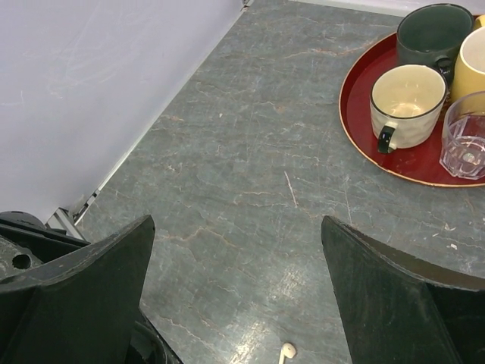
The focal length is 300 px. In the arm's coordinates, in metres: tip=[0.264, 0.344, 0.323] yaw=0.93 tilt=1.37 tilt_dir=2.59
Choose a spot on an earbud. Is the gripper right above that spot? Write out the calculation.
Earbud: pixel (289, 352)
Where the gripper would land: (324, 296)
Offset right in the picture ≈ -0.052 m
Offset up in the picture ≈ -0.066 m
Picture right, in the arm's axes = (cos(yaw), sin(yaw)) = (cos(0.93), sin(0.93)) = (0.598, 0.802)
Picture up, in the arm's axes = (-sin(yaw), cos(yaw)) = (-0.802, 0.598)
Move = offset right * picture right + offset up * picture up = -0.052 * (0.598, 0.802) + (-0.066) * (-0.802, 0.598) = (0.022, -0.081) m
New position = tip + move = (0.264, 0.344) + (0.022, -0.081) = (0.286, 0.263) m
Distance to move = sqrt(0.022^2 + (-0.081)^2) = 0.084 m
Lined up (within 0.02 m)? 0.084 >= 0.02, so no
